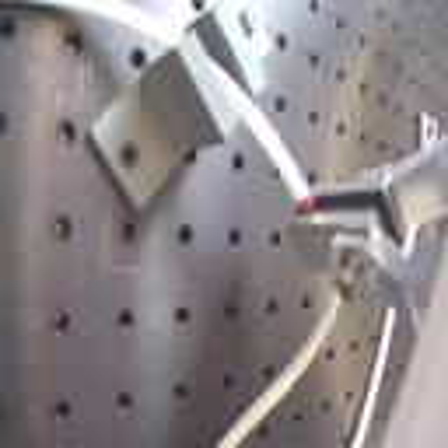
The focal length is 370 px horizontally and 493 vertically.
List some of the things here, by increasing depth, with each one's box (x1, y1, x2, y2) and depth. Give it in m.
gray metal bracket: [192, 4, 266, 98], 0.125 m
gray metal bracket: [91, 32, 238, 210], 0.129 m

